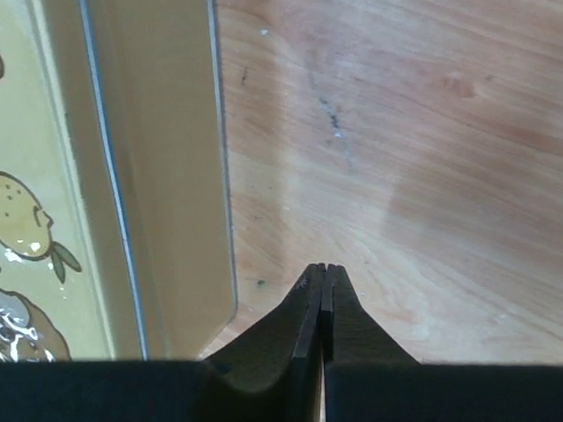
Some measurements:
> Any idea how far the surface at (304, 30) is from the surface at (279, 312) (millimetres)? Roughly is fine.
91
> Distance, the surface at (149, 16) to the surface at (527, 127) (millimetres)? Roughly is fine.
110
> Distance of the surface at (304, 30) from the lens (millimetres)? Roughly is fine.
153
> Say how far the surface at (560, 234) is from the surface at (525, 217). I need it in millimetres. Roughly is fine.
12
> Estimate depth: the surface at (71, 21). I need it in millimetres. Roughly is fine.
120
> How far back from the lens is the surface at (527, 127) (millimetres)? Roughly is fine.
135
